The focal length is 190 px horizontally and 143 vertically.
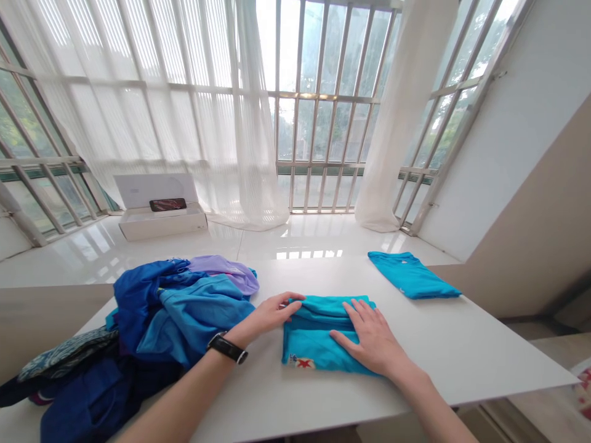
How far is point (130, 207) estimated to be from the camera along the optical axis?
0.983m

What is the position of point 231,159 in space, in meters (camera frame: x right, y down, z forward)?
(-0.337, -0.430, 0.989)

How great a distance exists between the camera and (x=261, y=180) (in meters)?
1.093

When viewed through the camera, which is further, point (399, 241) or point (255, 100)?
point (399, 241)

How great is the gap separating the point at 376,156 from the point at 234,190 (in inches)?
32.67

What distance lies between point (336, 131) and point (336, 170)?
11.01 inches

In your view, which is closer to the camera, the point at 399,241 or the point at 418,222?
the point at 418,222

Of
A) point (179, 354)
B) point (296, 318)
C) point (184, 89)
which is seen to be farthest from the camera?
point (184, 89)

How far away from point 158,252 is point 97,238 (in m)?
0.400

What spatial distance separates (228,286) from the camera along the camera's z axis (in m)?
0.404

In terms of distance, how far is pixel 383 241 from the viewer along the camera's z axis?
1.324 meters

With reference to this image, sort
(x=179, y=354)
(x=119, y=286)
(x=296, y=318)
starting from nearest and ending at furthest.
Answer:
(x=179, y=354), (x=119, y=286), (x=296, y=318)

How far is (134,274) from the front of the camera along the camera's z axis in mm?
346

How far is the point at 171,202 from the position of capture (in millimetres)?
1056

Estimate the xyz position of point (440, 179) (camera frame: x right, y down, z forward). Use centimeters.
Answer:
(65.1, -25.0, 86.7)

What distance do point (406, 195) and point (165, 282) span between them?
1.201 metres

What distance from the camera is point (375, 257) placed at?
0.661 meters

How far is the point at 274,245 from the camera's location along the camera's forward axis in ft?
4.795

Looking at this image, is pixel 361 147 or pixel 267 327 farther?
pixel 361 147

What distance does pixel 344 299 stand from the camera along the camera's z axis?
461 mm

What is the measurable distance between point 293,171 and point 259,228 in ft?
1.620

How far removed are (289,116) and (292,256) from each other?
4.076 feet

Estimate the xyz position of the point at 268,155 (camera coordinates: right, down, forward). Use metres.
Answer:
(-0.145, -0.467, 1.011)
